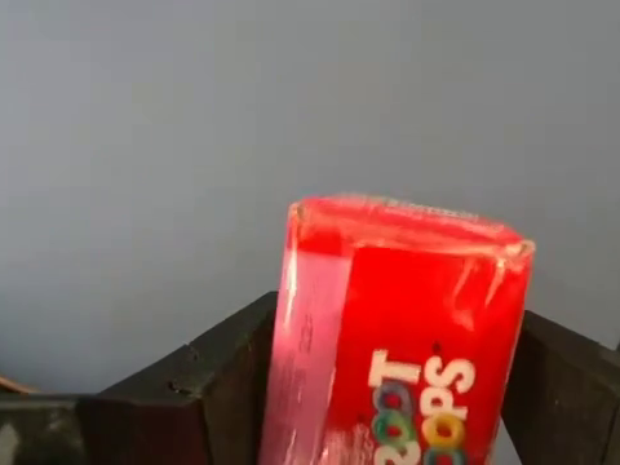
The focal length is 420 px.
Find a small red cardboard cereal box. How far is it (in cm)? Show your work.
Location: (406, 275)
Edge pixels: (275, 326), (512, 356)
Apparent size = sqrt((512 - 275)**2 + (356 - 326)**2) = 239 px
Real size ~ 4.1 cm
Distance from the camera = focal length * real size / apparent size = 420 * 4.1 / 239 = 7.2 cm
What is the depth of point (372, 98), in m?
0.182
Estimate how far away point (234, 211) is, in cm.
18.9
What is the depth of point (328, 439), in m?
0.071
